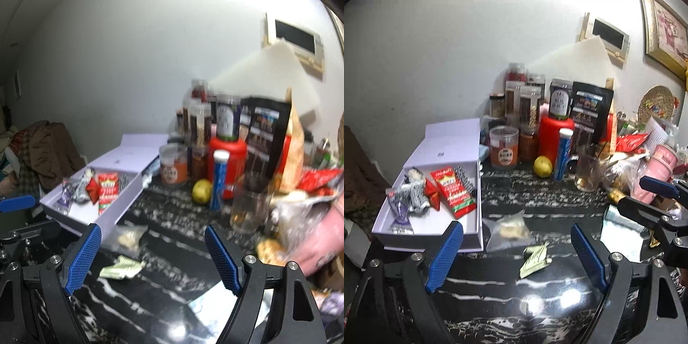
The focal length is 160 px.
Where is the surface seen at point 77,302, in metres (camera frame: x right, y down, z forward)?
(-0.156, 0.223, 0.176)

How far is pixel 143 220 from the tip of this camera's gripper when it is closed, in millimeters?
260

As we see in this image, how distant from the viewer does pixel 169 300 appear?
20.1 cm

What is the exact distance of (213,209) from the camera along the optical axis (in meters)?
0.388

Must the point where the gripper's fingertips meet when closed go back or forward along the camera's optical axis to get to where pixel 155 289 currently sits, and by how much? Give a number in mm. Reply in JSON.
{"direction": "forward", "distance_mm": 92}

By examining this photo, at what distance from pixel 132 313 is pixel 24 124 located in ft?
7.526

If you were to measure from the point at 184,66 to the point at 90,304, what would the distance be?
0.726 metres

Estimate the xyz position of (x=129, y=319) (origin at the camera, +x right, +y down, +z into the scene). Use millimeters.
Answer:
(-57, 225, 165)

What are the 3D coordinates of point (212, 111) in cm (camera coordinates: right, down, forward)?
(12.1, -17.6, 44.6)

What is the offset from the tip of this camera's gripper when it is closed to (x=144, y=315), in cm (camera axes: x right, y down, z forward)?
(-2.3, 17.6, 4.8)

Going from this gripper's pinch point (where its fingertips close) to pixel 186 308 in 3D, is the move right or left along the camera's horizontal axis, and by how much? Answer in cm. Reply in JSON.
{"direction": "right", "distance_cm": 4.4}

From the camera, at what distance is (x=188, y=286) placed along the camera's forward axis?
22.4 cm

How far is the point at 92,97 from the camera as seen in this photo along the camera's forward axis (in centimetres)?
75.7

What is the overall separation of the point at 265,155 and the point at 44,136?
1063mm

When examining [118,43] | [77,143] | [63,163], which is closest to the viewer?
[118,43]

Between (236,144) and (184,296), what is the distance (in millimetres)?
335

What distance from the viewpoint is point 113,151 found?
633mm

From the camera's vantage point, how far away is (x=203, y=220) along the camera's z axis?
0.367 m

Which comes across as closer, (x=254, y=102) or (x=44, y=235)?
(x=44, y=235)

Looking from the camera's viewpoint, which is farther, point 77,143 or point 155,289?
point 77,143

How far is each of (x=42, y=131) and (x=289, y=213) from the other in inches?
44.53

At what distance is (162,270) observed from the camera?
9.96 inches

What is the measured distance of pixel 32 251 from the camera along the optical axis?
0.819 feet

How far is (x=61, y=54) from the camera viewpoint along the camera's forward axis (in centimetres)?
68.0

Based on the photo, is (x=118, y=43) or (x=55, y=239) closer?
(x=55, y=239)

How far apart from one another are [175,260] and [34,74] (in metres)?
1.732

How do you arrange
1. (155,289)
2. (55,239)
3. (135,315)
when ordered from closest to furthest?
(135,315), (155,289), (55,239)
